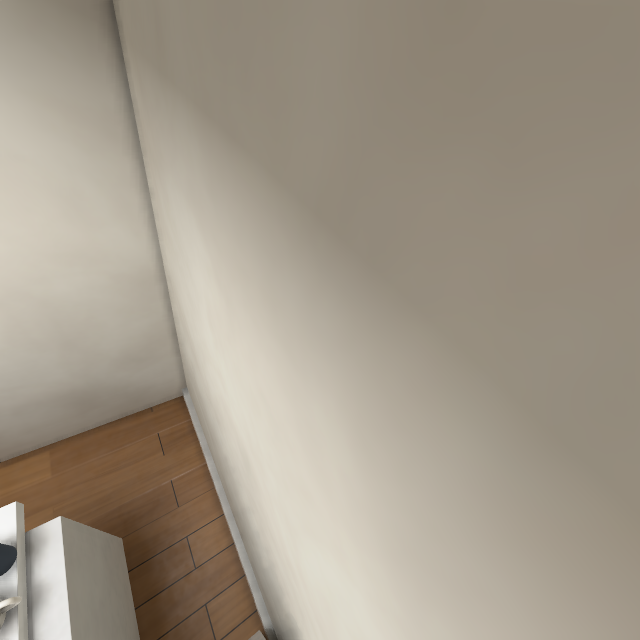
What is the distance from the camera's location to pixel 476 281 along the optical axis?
11.1 centimetres

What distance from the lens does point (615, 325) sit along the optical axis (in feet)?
0.267

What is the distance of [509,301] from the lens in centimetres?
10.3

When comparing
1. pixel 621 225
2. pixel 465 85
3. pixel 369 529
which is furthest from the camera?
pixel 369 529

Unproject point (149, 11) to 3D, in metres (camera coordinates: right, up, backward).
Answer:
(-0.220, 0.398, -0.371)

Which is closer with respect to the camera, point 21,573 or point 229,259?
point 229,259

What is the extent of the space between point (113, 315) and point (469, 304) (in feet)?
4.084

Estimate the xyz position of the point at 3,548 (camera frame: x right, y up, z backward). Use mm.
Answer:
(-691, -499, -628)

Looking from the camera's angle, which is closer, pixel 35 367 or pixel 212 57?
pixel 212 57

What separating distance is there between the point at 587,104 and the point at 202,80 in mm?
334

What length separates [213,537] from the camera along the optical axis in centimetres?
132.4

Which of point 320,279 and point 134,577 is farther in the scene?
point 134,577

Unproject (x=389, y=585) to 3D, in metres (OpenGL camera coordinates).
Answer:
(0.057, -0.217, -0.235)

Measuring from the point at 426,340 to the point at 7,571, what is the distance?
41.96 inches

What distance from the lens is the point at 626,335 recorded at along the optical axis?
0.080 meters

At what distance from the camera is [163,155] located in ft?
1.742

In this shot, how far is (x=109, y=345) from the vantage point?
114.6 centimetres

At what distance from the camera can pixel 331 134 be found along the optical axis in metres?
0.155

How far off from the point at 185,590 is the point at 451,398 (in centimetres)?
163.8

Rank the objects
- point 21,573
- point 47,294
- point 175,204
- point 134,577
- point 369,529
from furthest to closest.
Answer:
1. point 134,577
2. point 47,294
3. point 21,573
4. point 175,204
5. point 369,529

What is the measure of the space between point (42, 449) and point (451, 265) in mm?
1981

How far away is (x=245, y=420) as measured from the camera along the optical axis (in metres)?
0.541
